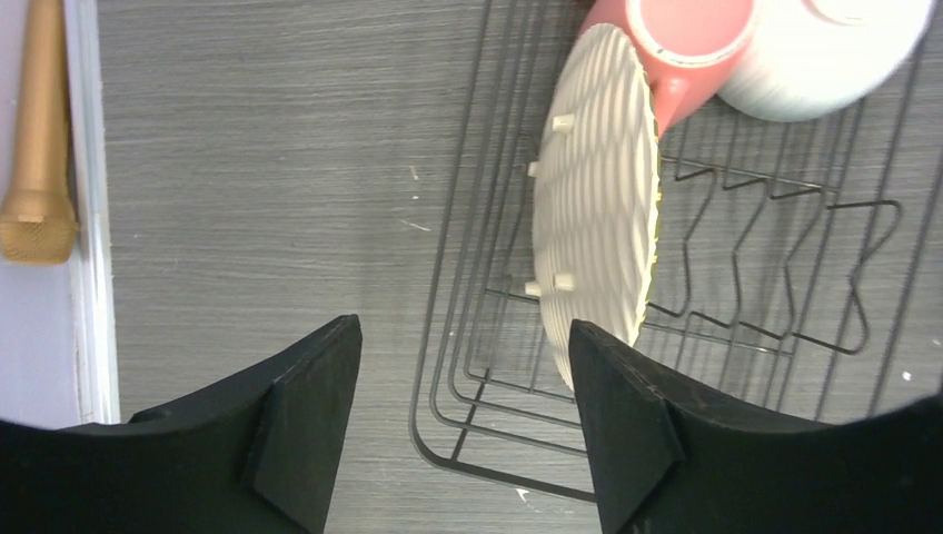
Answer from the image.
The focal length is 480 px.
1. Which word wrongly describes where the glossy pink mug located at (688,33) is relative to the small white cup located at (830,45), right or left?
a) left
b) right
b
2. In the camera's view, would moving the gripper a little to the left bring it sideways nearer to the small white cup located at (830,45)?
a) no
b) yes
a
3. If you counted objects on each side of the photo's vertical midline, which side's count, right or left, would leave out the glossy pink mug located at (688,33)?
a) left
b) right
a
